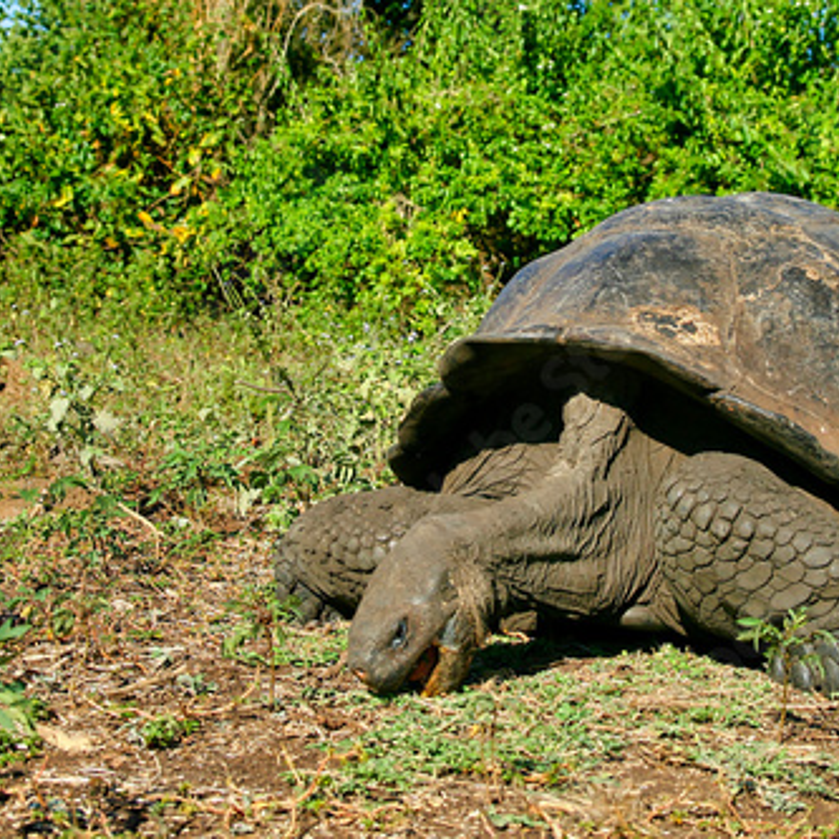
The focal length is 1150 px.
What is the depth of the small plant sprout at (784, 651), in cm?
318.8
